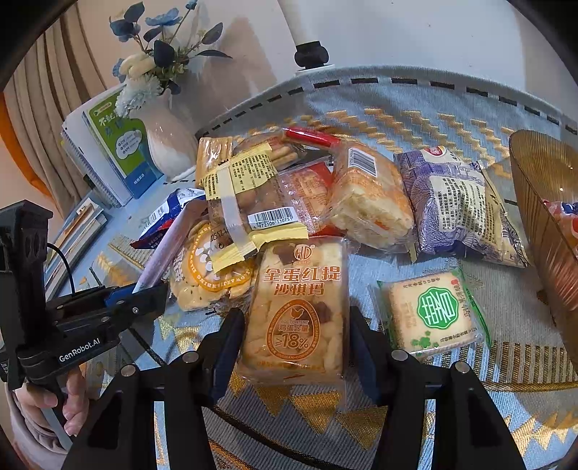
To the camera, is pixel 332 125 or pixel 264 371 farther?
pixel 332 125

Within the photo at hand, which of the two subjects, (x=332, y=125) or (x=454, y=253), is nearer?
(x=454, y=253)

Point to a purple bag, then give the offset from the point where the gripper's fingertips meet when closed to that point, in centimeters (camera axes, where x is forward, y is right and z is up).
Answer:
(459,206), offset (-2.8, 9.8, 6.5)

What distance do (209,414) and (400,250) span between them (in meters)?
0.15

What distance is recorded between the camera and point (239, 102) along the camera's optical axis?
0.32 m

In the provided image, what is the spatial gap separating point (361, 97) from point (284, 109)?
10.0 cm

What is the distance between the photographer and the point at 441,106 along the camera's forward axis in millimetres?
144

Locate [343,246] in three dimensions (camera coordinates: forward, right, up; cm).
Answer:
(12.2, 2.9, 0.5)

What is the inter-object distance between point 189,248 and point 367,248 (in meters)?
0.13

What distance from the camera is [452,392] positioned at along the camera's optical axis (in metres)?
0.05

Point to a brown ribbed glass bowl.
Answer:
(542,216)

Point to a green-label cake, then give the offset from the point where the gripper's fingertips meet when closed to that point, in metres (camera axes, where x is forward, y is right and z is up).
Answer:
[433, 310], offset (-0.039, 0.069, 0.009)

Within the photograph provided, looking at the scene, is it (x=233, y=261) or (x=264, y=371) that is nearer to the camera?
(x=264, y=371)

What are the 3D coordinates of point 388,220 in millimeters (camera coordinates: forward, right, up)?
(112, 53, 19)

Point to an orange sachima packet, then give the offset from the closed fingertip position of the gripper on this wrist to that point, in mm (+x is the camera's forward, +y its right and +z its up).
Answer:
(296,307), offset (-31, 1, 13)

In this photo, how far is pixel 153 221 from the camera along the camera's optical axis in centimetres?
16.7

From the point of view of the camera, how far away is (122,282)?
214 millimetres

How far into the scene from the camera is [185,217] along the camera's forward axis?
0.476 ft

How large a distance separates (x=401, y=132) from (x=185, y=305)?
25.5cm

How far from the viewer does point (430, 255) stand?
0.13 metres

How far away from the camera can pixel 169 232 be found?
14.2 centimetres
